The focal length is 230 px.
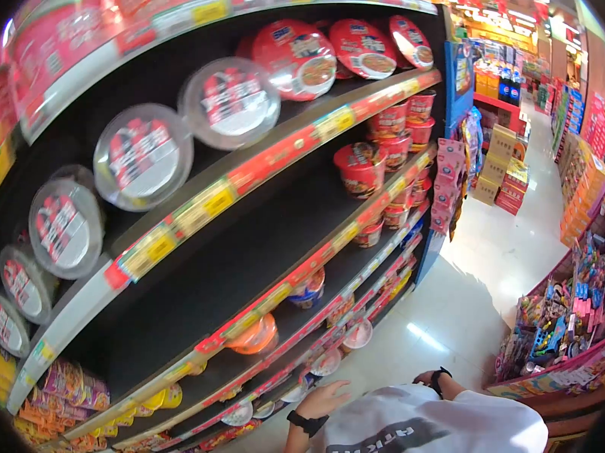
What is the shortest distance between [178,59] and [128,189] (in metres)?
0.42

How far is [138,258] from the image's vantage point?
0.24m

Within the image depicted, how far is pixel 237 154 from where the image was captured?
0.28 m

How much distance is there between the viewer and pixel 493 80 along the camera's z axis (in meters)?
1.13

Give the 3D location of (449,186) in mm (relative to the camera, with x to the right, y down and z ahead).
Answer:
(564, -153, 755)

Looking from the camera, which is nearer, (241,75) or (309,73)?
(241,75)

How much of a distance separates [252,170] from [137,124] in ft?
0.57

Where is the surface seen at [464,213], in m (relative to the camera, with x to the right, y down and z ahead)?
(1.483, -0.111, 1.741)

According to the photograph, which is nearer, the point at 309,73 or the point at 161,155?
the point at 161,155

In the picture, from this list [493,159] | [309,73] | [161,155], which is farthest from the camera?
[493,159]

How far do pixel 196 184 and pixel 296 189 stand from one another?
0.47m

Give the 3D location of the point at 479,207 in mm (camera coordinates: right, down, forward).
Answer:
(1653, -173, 1697)

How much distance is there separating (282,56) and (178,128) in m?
0.25

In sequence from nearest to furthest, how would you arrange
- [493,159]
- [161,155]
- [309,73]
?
1. [161,155]
2. [309,73]
3. [493,159]

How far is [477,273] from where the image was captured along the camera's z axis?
1369mm

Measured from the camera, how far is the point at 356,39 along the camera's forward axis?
41.5 cm

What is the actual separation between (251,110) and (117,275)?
0.29 meters

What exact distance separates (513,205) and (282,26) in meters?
2.31

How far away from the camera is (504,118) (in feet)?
4.48

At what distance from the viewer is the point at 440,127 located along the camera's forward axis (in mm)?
642

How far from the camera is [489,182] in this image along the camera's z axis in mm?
1605

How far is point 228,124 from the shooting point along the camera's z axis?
0.29 meters
